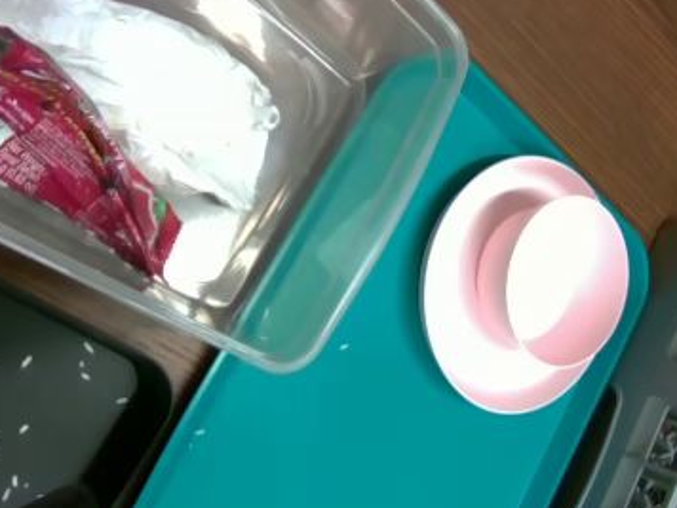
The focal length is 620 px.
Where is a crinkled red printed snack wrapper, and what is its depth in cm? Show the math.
Position in the image: (19, 117)
Edges: (13, 189), (96, 110)
Span in pixels = sqrt((96 - 13)**2 + (189 - 110)**2) = 115 px
Real span ~ 4.8 cm
Depth = focal length * real span / span in pixels = 620 * 4.8 / 115 = 25.9 cm
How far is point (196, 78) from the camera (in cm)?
30.2
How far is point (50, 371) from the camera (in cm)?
31.1
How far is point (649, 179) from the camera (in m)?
0.54
